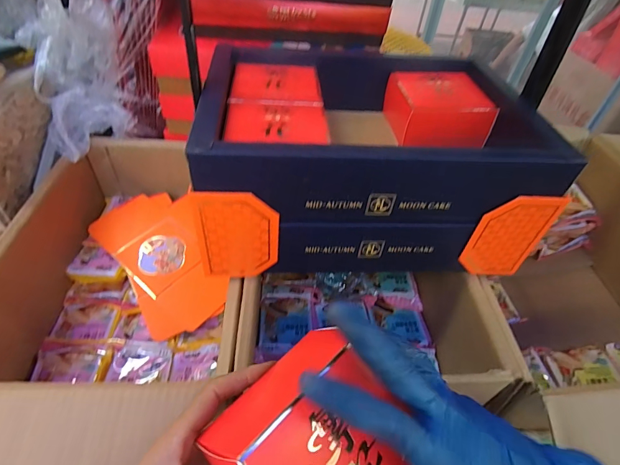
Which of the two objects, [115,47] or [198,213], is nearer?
[198,213]

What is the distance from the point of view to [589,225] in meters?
0.62

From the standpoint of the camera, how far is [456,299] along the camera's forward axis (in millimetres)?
468

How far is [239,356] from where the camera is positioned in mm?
349

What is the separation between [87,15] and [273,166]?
36.3 cm

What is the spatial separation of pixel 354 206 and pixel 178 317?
31.5cm

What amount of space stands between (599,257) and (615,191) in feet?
0.39

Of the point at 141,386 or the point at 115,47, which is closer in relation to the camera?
the point at 141,386

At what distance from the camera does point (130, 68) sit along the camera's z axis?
0.54 meters

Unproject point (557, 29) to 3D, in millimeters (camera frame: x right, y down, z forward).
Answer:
(259, -213, 383)

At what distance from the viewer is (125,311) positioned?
534mm

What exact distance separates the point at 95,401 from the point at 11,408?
0.07 m

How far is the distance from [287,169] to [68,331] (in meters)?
0.41

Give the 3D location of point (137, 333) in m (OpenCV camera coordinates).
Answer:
(-0.245, 0.143, 0.518)

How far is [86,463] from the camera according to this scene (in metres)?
0.29

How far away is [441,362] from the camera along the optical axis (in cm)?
51.3

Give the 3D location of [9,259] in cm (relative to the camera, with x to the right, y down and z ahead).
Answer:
(-35.6, 3.2, 43.2)

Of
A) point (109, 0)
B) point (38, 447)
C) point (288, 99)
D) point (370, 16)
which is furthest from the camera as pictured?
point (370, 16)

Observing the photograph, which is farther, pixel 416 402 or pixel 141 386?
pixel 141 386

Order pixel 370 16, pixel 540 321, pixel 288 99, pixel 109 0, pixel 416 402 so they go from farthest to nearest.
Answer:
pixel 540 321 > pixel 370 16 > pixel 109 0 > pixel 288 99 > pixel 416 402

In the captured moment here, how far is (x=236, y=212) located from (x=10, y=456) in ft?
0.86

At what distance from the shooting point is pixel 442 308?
512 mm

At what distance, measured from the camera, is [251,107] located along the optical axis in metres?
0.39
